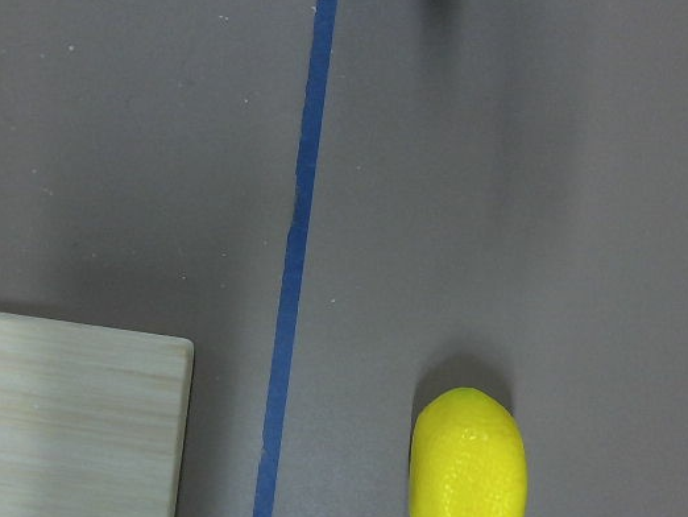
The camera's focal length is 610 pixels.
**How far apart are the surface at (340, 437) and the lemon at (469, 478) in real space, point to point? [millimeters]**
Straight line: 73 millimeters.

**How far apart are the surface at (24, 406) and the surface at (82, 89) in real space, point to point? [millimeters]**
Straight line: 163 millimeters.

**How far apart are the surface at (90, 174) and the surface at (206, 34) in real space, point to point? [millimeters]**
Straight line: 92 millimeters.

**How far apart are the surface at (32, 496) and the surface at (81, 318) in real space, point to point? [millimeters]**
Straight line: 92 millimeters.

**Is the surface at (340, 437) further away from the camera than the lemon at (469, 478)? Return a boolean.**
true

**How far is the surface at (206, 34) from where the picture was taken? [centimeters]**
About 30.7 centimeters from the camera.

